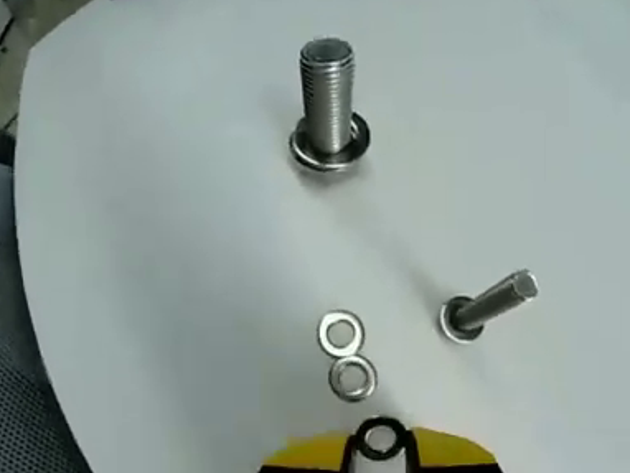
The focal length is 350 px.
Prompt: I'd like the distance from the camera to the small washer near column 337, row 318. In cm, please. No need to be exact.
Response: Roughly 15 cm.

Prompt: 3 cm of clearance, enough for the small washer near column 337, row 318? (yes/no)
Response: Yes.

